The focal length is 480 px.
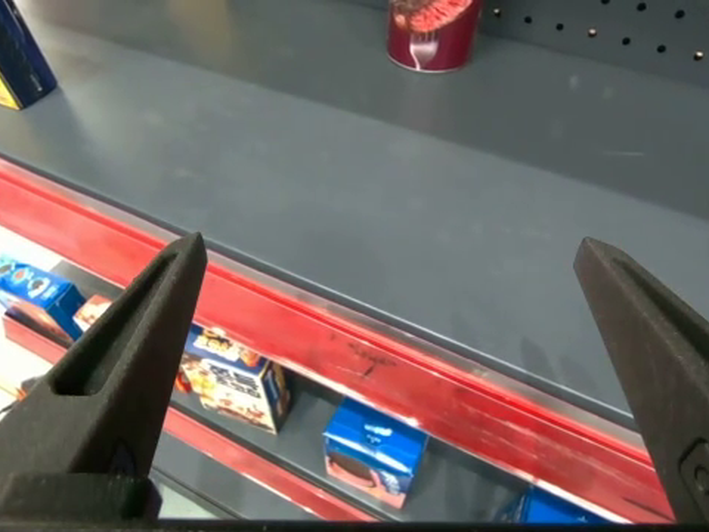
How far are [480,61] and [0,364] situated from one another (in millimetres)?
1222

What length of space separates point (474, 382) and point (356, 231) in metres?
0.108

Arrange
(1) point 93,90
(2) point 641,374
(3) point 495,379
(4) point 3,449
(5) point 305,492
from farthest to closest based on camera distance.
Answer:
(5) point 305,492 → (1) point 93,90 → (3) point 495,379 → (2) point 641,374 → (4) point 3,449

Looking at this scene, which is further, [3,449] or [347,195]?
[347,195]

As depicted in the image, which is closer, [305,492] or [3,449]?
[3,449]

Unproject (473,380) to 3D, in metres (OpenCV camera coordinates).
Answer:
(0.060, 0.058, 0.244)

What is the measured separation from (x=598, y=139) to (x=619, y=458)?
0.230m

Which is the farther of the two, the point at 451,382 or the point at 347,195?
the point at 347,195

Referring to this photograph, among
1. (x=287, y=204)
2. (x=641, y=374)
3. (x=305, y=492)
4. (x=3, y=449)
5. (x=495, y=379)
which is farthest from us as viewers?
(x=305, y=492)

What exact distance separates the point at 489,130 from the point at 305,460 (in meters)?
0.431

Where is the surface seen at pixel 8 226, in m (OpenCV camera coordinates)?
(-0.239, -0.027, 0.331)

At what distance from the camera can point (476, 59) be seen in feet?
1.342

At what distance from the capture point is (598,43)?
0.386 meters

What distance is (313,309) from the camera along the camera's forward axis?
0.264 metres

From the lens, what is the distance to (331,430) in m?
0.489

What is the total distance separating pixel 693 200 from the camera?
1.047 ft

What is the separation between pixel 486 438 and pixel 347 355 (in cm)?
8.8

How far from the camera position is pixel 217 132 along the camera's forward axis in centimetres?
33.3

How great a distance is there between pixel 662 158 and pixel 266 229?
0.942 feet

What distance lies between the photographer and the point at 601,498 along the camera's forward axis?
25.3 centimetres

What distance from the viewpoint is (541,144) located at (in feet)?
1.132

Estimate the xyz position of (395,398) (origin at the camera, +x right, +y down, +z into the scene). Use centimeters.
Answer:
(2.3, 7.6, 27.5)

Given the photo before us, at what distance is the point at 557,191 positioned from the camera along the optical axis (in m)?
0.317
